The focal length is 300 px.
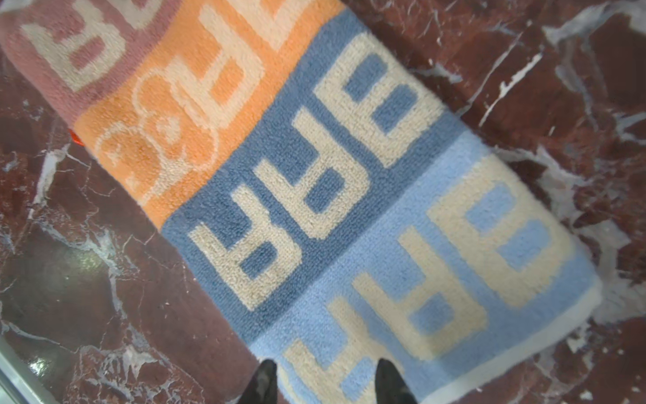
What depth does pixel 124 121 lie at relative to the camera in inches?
5.66

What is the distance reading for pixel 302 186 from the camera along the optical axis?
12.7cm

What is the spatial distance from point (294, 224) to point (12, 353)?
22.8 cm

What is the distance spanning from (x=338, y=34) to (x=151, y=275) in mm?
154

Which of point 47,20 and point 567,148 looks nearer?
point 567,148

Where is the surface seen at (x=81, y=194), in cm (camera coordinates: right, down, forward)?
(-14.5, -0.4, 18.0)

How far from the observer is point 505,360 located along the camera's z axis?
0.348 ft

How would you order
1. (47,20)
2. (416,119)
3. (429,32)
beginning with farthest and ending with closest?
(47,20) → (429,32) → (416,119)

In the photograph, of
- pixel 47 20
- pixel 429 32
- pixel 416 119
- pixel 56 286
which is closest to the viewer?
pixel 416 119

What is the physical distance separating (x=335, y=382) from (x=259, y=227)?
6.8cm

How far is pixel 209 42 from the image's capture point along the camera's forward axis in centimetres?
13.3

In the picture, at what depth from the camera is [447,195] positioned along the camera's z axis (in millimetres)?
107

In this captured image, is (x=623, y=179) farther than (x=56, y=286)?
No

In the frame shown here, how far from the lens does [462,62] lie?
0.126 meters

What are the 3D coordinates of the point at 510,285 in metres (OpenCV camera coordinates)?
(0.063, 0.027, 0.102)

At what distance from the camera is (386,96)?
0.359 feet

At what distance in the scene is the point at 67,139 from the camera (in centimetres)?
18.0

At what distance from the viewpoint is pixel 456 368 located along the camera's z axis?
11.3 cm

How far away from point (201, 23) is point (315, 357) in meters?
0.144

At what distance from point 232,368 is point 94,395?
101 millimetres

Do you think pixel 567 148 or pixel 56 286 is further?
pixel 56 286

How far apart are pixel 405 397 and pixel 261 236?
0.082 metres

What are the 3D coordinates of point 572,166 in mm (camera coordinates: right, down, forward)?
(99, -13, 119)
